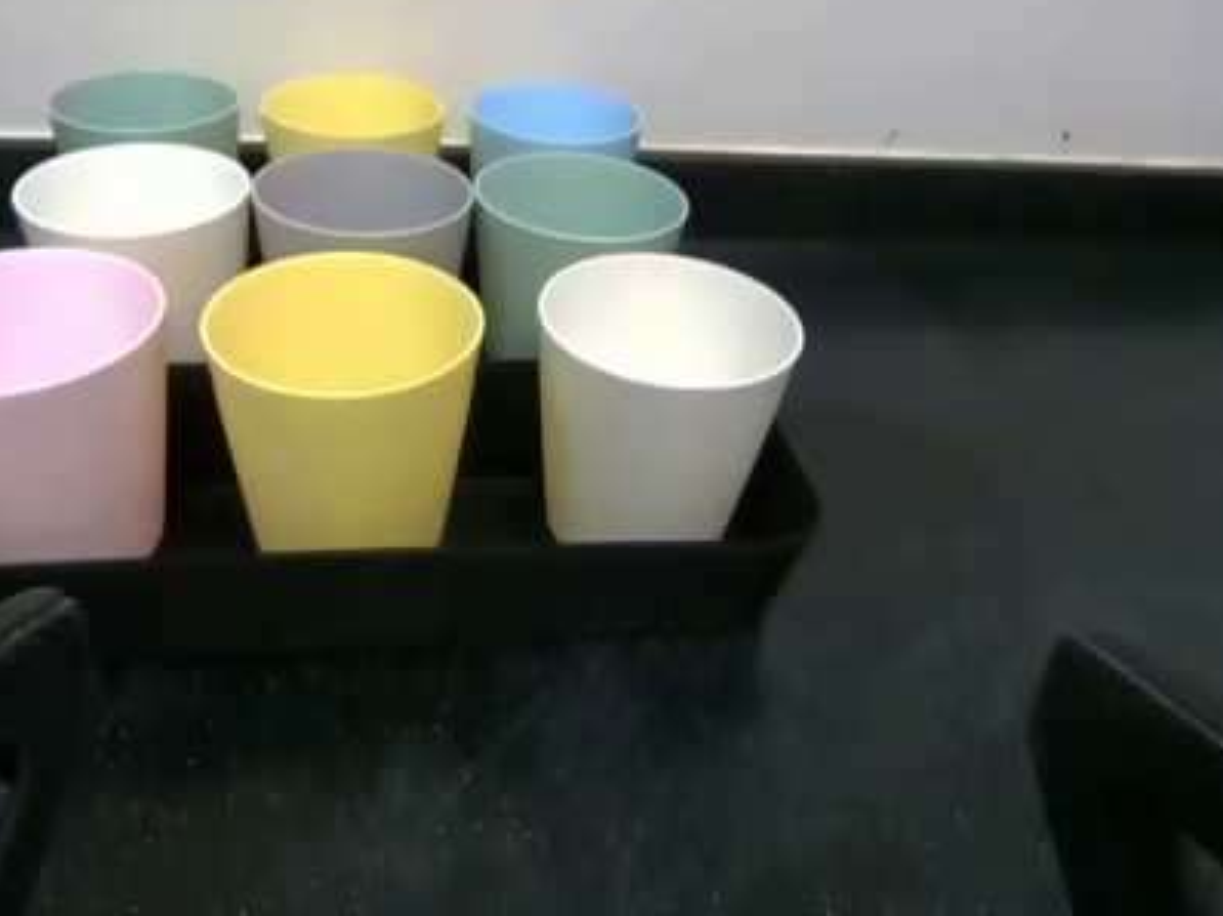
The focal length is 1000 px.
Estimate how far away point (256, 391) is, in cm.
24.0
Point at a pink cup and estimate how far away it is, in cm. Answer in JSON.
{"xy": [10, 345], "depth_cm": 28.9}
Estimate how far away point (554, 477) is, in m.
0.295
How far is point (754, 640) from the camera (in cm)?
29.7
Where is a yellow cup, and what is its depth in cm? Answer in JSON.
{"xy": [342, 330], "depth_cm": 29.8}
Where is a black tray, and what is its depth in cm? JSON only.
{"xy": [213, 597], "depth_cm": 26.4}
